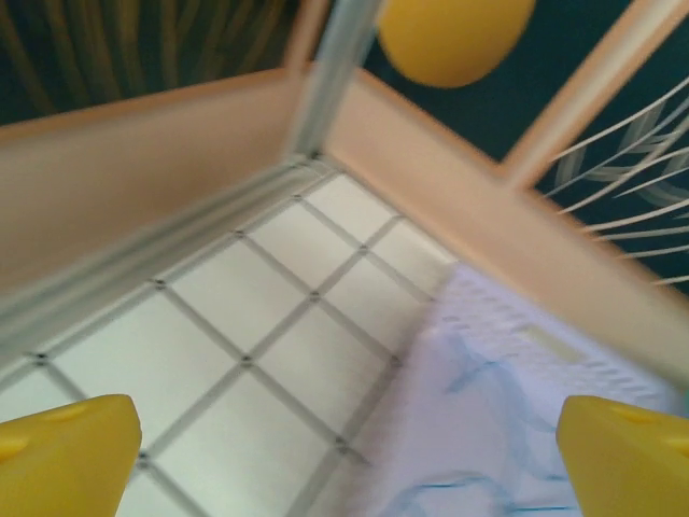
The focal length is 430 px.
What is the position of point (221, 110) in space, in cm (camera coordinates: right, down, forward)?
(-12.0, -14.9, 42.0)

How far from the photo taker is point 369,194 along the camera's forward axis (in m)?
0.566

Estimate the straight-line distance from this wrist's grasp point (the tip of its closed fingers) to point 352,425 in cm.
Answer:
26.8

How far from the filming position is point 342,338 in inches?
15.57

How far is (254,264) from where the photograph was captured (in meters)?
0.413

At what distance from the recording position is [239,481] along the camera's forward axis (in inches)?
11.24

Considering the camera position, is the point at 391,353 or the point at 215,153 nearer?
the point at 391,353

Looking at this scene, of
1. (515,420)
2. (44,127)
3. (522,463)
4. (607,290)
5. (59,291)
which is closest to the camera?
(44,127)

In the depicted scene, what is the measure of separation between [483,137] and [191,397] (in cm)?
41.5

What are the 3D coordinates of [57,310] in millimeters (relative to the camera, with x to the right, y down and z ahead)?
(-210, 37, 311)

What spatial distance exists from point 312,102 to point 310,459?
0.428 meters

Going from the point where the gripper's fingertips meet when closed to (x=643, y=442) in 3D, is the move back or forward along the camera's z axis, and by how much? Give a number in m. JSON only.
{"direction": "back", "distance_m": 0.024}

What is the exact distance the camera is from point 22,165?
0.284 meters

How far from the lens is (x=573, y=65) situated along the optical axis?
1.381 ft

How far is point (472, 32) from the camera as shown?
454 mm

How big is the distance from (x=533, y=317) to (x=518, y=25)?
294mm

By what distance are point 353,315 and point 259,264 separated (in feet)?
0.341

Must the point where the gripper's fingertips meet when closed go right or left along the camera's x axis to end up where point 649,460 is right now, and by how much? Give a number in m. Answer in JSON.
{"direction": "right", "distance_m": 0.048}

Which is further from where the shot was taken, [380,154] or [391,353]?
[380,154]

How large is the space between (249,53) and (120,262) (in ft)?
0.746

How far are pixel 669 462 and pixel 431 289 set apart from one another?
16.79 inches

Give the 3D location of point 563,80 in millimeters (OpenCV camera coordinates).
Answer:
(226, -185, 432)

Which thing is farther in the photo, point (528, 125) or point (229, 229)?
point (528, 125)

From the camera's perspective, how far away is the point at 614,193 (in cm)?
45.5

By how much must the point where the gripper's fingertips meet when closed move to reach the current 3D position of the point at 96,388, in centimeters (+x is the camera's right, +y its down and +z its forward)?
(-17.0, 5.3, 19.5)

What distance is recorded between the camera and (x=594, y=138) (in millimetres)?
441

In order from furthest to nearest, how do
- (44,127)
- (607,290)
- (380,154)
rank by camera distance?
(380,154), (607,290), (44,127)
